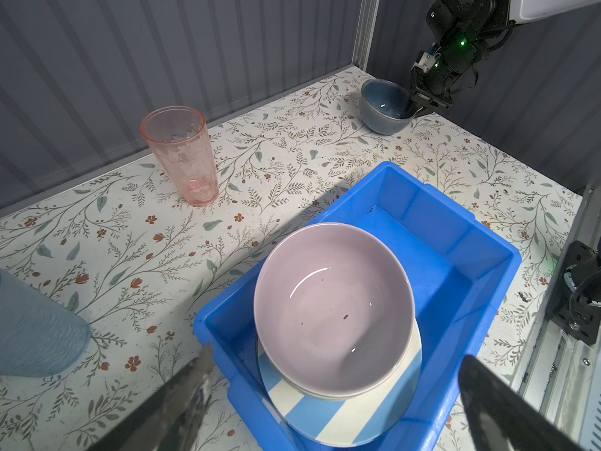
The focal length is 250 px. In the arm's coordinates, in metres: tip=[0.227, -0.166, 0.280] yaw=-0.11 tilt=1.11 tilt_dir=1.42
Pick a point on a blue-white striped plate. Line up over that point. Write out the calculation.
Blue-white striped plate: pixel (345, 414)
Spot straight below the gripper: (312, 410)
Gap right in the picture ≈ 0.036 m
Gap up in the picture ≈ -0.003 m
Picture right, in the arm's axes = (cos(yaw), sin(yaw)) = (cos(-0.11), sin(-0.11)) = (0.994, -0.110)
Picture up, in the arm's axes = (-sin(yaw), cos(yaw)) = (0.110, 0.994)
Move = gap right × picture right + gap up × picture up = 0.036 × (0.994, -0.110) + (-0.003) × (0.110, 0.994) = (0.035, -0.007) m
New position = tip + move = (0.227, -0.166) + (0.035, -0.007) = (0.262, -0.173) m
Length of the move = √(0.035² + (-0.007)²) = 0.036 m
Lined up to begin with (within 0.02 m)? 0.036 ≥ 0.02, so no
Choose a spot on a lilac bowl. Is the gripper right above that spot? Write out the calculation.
Lilac bowl: pixel (333, 305)
Spot straight below the gripper: (312, 410)
Gap right in the picture ≈ 0.020 m
Gap up in the picture ≈ 0.091 m
Picture right, in the arm's axes = (cos(yaw), sin(yaw)) = (cos(-0.11), sin(-0.11)) = (0.994, -0.110)
Picture up, in the arm's axes = (-sin(yaw), cos(yaw)) = (0.110, 0.994)
Move = gap right × picture right + gap up × picture up = 0.020 × (0.994, -0.110) + 0.091 × (0.110, 0.994) = (0.030, 0.088) m
New position = tip + move = (0.227, -0.166) + (0.030, 0.088) = (0.257, -0.078) m
Length of the move = √(0.030² + 0.088²) = 0.093 m
Lined up (within 0.02 m)? 0.093 ≥ 0.02, so no
